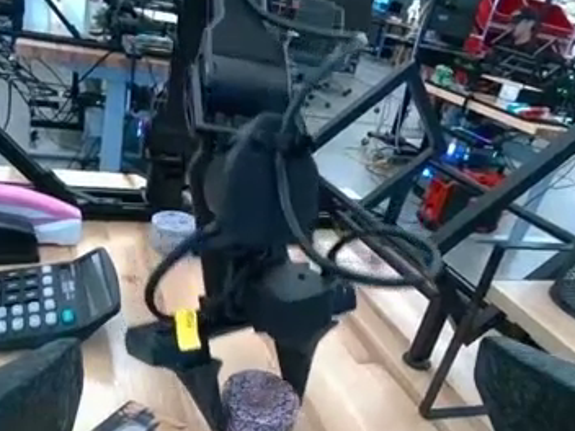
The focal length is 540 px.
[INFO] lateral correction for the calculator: left
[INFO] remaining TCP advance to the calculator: 34.7cm
